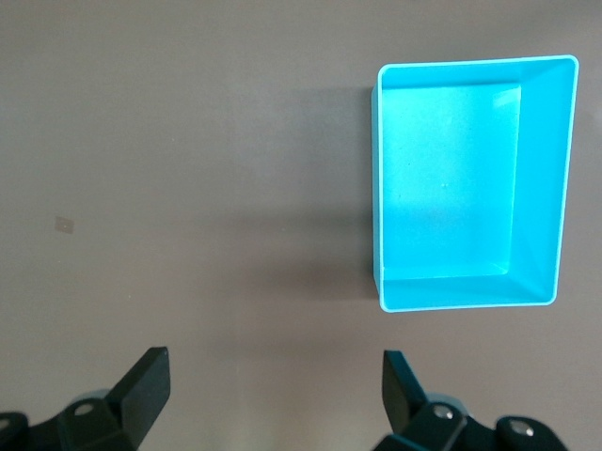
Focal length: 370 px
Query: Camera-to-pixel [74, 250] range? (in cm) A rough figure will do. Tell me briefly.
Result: Measured from the camera, pixel [74, 250] is 59 cm away.
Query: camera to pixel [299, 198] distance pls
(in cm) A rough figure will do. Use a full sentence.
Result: From the viewpoint of this photo, pixel [299, 198] is 57 cm away.
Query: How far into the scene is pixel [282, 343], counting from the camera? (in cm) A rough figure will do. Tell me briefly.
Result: The scene depth at pixel [282, 343] is 62 cm.
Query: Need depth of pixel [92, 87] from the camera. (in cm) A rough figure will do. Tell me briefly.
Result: Measured from the camera, pixel [92, 87] is 54 cm away.
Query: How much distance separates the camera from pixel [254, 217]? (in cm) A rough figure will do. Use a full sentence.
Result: The estimated depth of pixel [254, 217] from the camera is 58 cm.
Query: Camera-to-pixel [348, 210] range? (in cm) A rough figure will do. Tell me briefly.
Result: Judging by eye, pixel [348, 210] is 57 cm from the camera.
